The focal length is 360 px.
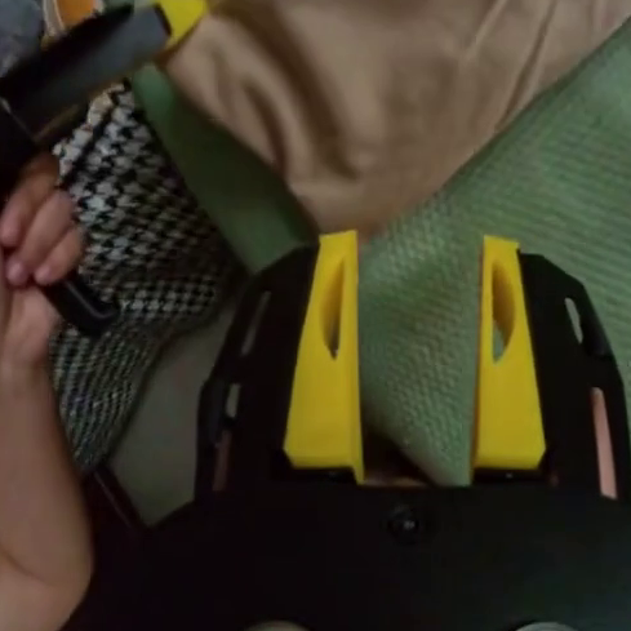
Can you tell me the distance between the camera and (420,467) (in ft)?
0.775

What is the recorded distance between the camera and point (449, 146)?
16.2 centimetres

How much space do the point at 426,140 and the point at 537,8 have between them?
8.9 centimetres

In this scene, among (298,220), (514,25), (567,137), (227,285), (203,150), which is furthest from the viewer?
(227,285)

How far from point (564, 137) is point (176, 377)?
1.117 meters

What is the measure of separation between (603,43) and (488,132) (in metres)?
0.088

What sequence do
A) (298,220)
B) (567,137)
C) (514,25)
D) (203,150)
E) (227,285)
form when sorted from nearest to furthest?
(514,25) < (567,137) < (298,220) < (203,150) < (227,285)

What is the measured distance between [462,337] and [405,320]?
0.116 feet

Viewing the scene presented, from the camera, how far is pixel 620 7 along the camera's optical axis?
3.54 inches

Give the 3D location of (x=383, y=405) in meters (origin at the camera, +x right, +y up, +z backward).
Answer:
(0.043, -0.061, -0.238)

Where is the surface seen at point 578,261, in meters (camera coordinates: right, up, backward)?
(0.133, 0.024, -0.149)

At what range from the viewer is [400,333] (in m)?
0.216

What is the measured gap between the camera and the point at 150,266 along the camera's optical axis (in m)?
0.637

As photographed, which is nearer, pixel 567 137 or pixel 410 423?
pixel 567 137

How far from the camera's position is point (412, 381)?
0.720 ft

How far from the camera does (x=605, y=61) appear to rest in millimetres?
113

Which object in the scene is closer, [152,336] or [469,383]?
[469,383]

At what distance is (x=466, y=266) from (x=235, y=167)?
18.6cm

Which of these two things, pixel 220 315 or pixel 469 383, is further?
pixel 220 315

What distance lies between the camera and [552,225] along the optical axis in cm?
15.3

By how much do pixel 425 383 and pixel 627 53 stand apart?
22.8cm

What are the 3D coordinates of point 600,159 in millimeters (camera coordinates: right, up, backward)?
(140, 77, -130)

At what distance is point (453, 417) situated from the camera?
0.209 meters
